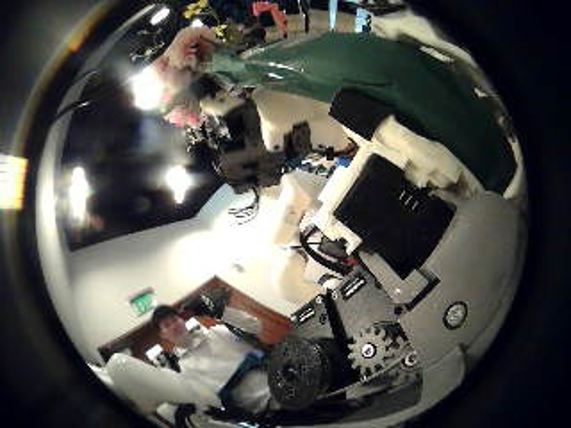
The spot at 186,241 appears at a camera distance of 6.3 ft.
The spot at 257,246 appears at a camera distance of 7.2 ft.
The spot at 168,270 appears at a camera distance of 4.3 ft.
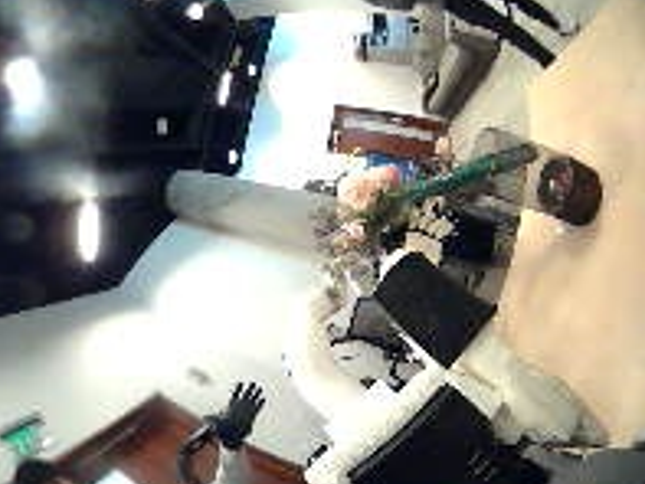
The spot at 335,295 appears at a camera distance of 2.1 ft.
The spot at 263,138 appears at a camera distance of 14.5 ft.
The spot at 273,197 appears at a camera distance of 9.7 ft.
